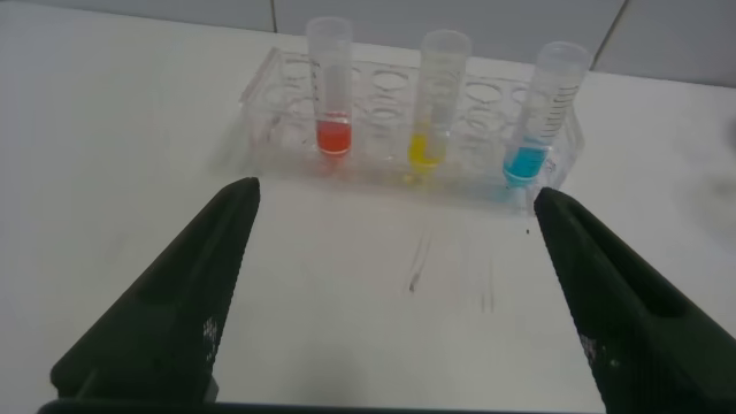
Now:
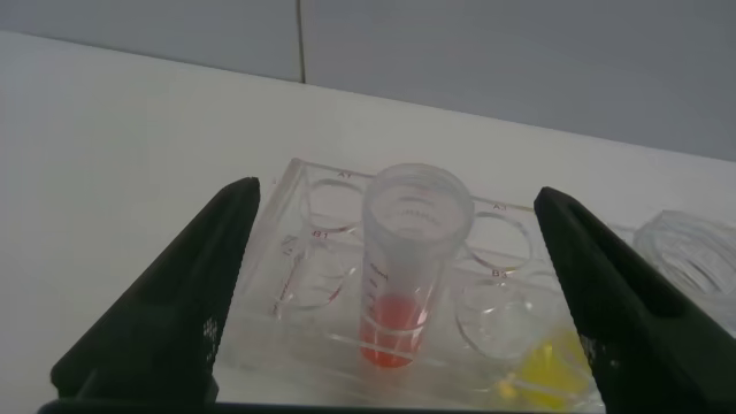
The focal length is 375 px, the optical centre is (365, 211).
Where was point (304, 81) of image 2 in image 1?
[276, 31]
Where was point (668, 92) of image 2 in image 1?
[526, 21]
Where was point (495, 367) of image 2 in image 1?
[401, 171]
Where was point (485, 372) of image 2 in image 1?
[396, 174]
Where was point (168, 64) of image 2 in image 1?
[169, 27]
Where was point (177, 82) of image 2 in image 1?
[179, 38]
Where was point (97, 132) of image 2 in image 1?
[125, 72]
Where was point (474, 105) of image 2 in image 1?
[400, 41]
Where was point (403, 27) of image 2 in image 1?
out of view
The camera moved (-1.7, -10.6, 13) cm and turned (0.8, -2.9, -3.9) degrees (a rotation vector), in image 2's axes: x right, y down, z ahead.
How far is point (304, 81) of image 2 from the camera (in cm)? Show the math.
Match in image 1: (276, 31)
Lens distortion: small
With the camera's turn undone = (276, 31) rotated by (-0.8, 2.9, 3.9) degrees = (308, 34)
Shift in y = 34 − 81 = -47 px
Pixels from centre = 34 − 211 = -177 px
Depth = (focal length × move down − pixels from centre × move ahead) / shift = (375 × (-10.6) − (-177) × 13) / (-47) = (-3975 − (-2301)) / (-47) = -1674 / (-47) = 35.6 cm
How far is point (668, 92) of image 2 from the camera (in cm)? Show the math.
Match in image 1: (526, 21)
Lens distortion: small
With the camera's turn undone = (526, 21) rotated by (-0.8, 2.9, 3.9) degrees = (561, 35)
Shift in x = 561 − 668 = -107 px
Pixels from centre = 561 − 365 = 196 px
Depth = (focal length × move right − pixels from centre × move ahead) / shift = (375 × (-1.7) − 196 × 13) / (-107) = (-637.5 − 2548) / (-107) = -3185.5 / (-107) = 29.8 cm
